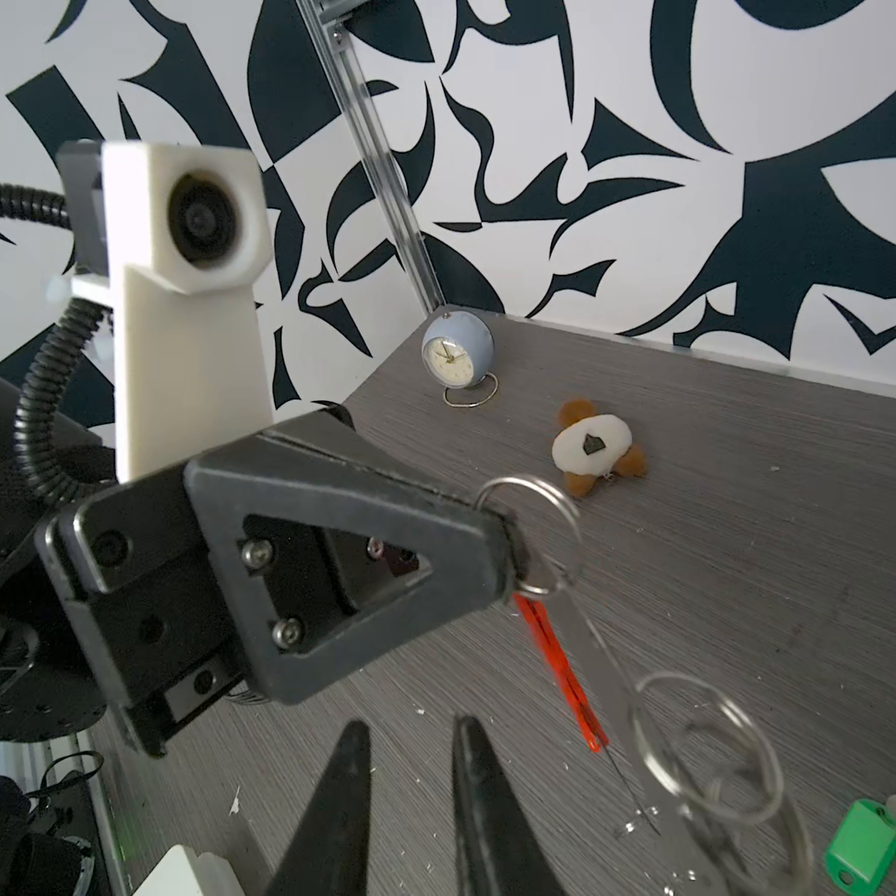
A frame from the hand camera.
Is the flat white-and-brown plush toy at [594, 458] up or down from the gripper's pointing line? down
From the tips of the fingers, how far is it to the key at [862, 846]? 13.3 in
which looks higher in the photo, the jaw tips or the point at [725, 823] the jaw tips
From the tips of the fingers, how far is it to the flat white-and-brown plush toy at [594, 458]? 16.8 in
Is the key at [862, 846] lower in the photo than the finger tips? yes
